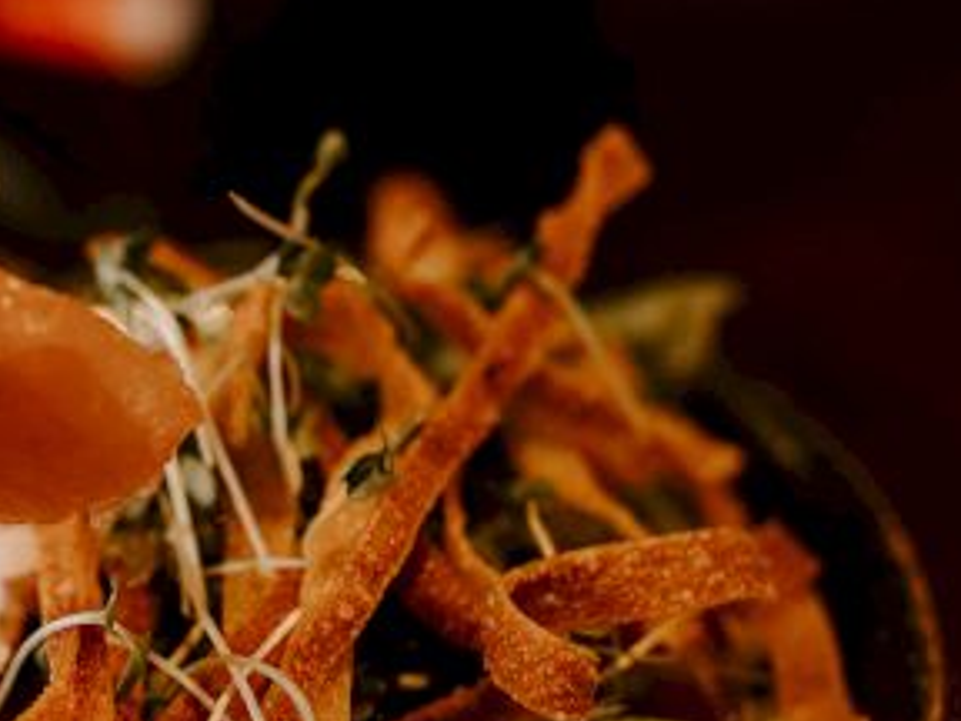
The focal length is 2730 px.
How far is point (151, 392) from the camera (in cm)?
26.4
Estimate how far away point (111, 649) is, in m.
0.275
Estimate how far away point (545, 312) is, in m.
0.317
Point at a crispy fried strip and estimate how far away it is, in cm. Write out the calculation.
Pixel: (448, 428)
Edge pixels: (288, 669), (628, 141)
Size in the image = √((628 − 288)² + (669 − 141)²) = 628 px
Actual size ≈ 6.6 cm
Distance = focal length × actual size / size in the image = 2730 × 6.6 / 628 = 28.7 cm
